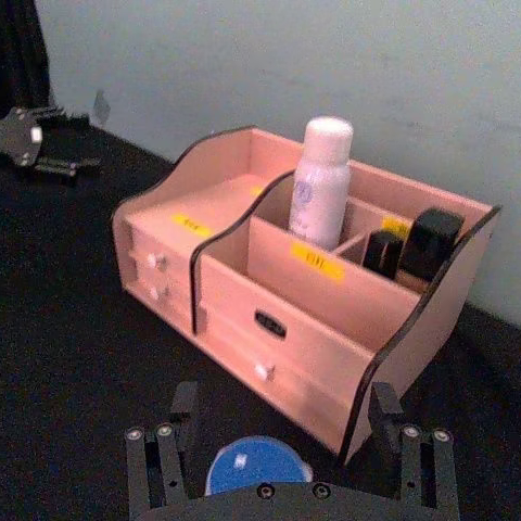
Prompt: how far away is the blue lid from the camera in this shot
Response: 232 mm, roughly.

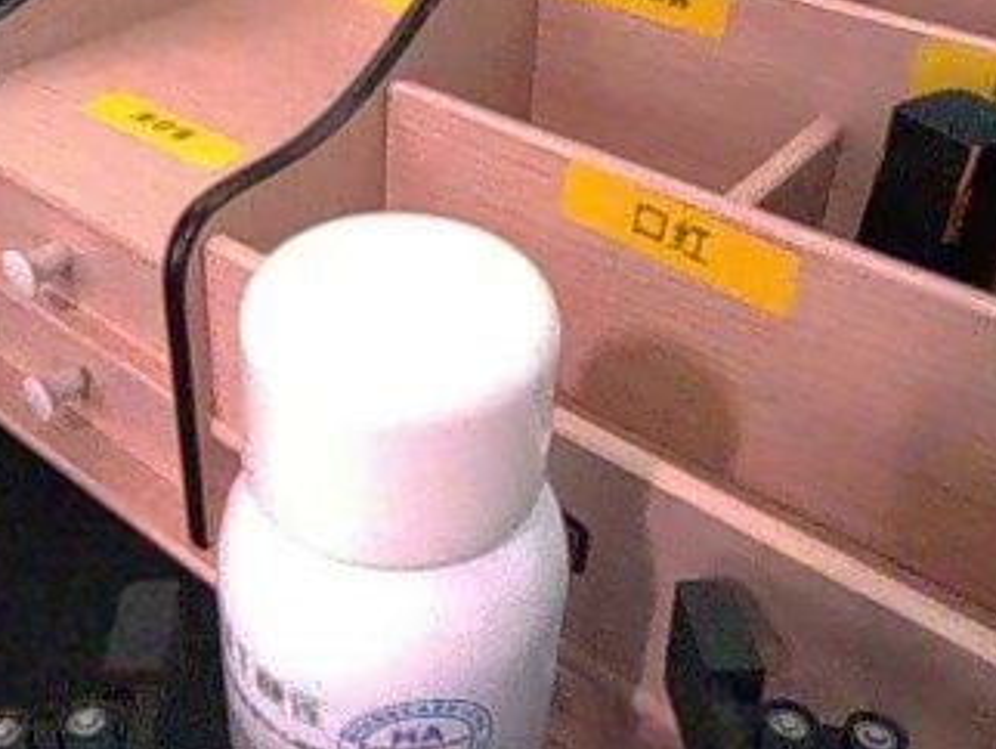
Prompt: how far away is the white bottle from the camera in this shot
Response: 134 mm, roughly.

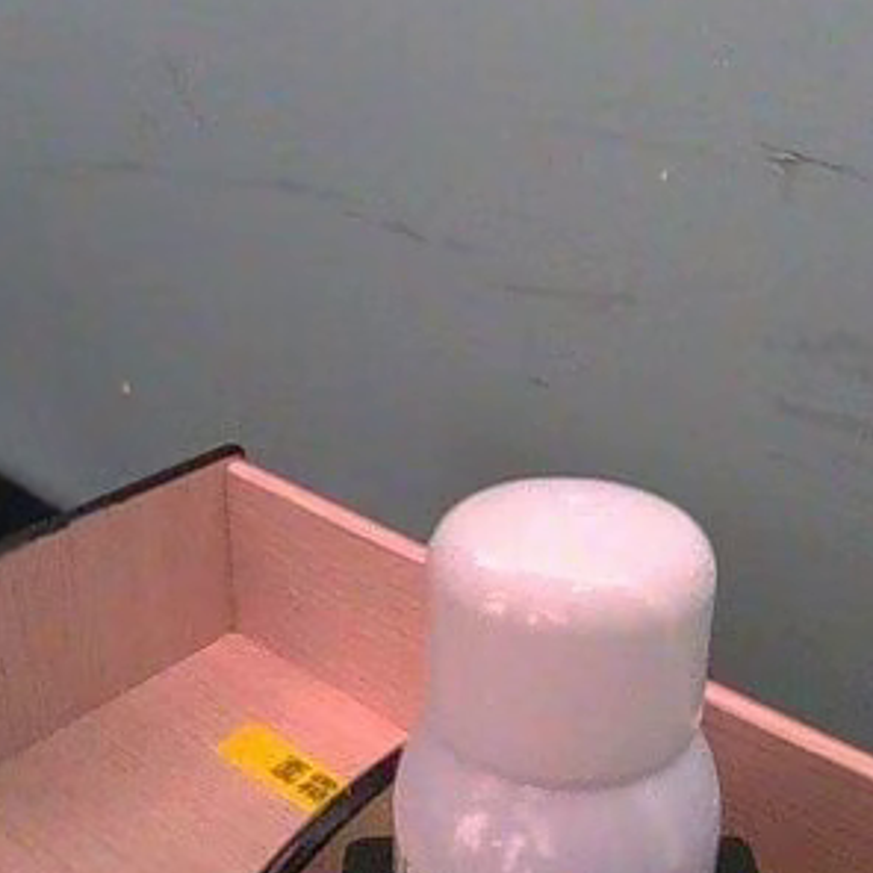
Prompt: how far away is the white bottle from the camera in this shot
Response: 126 mm, roughly.

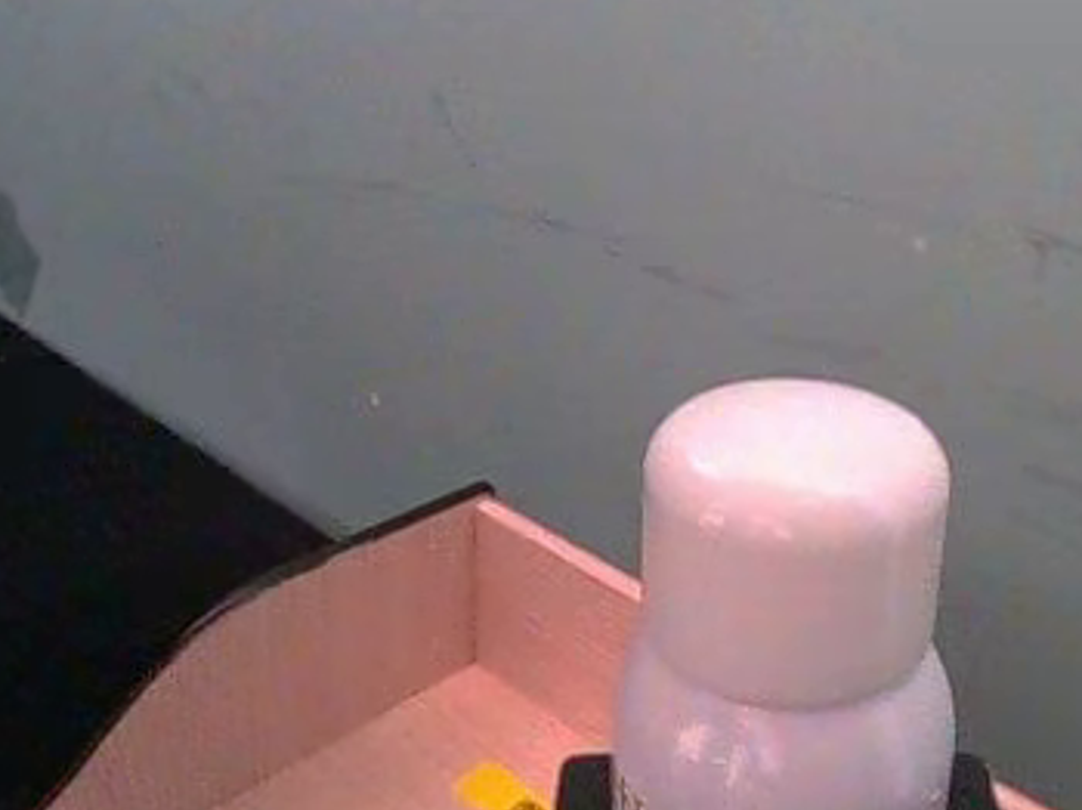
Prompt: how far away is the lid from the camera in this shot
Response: 120 mm, roughly.

